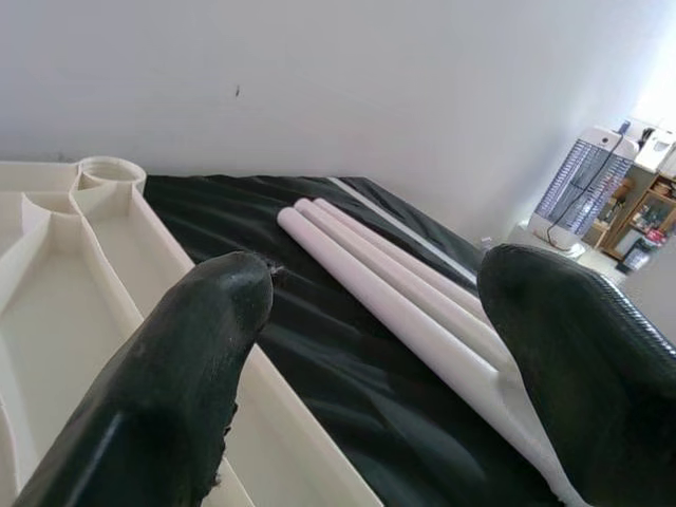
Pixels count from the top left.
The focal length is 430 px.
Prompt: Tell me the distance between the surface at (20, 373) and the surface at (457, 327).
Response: 312 millimetres

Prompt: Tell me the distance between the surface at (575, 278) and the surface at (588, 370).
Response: 17 millimetres

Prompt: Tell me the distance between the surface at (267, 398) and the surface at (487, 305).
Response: 217 millimetres

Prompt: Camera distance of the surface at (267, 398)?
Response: 280 millimetres

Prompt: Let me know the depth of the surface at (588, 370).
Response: 65 millimetres

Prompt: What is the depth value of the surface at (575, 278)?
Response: 75 millimetres

